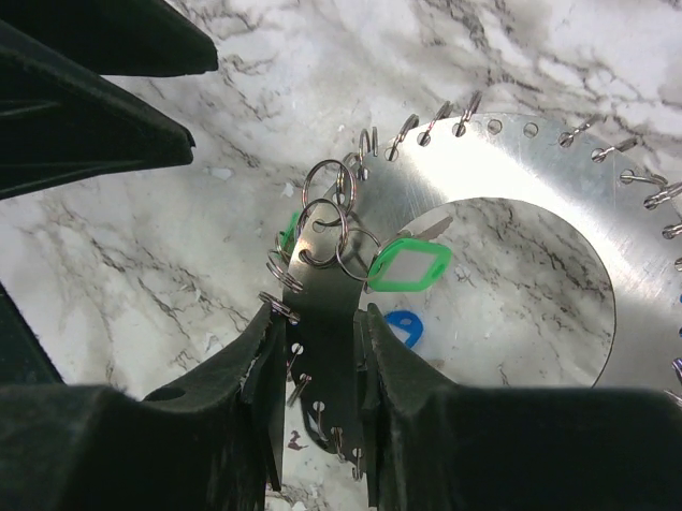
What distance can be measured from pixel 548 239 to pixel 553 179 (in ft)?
0.25

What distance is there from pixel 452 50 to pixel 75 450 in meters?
0.24

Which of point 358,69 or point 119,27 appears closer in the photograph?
point 119,27

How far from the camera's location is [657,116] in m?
0.20

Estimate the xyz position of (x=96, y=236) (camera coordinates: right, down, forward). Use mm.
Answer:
(-147, -11, 253)

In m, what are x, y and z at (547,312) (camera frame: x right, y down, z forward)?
(0.098, 0.027, 0.197)

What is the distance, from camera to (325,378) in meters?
0.14

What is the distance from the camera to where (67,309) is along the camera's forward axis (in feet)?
0.83

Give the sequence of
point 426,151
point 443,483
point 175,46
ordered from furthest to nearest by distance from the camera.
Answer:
point 175,46
point 426,151
point 443,483

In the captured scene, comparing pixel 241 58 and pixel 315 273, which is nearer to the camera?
pixel 315 273

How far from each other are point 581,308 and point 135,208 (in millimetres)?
246

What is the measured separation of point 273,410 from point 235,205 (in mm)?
158

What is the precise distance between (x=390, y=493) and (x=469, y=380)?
149 millimetres

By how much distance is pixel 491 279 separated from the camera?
20.4 cm

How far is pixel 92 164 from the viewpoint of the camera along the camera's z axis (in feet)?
0.43

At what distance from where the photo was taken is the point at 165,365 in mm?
236

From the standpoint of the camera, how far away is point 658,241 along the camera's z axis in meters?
0.13

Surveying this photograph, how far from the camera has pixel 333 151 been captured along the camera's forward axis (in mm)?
227

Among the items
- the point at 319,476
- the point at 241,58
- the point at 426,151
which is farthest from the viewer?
the point at 241,58

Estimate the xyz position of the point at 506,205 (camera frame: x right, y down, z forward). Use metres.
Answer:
(0.081, -0.025, 0.206)

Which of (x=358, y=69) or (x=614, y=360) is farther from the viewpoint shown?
(x=358, y=69)

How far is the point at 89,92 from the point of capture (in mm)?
113
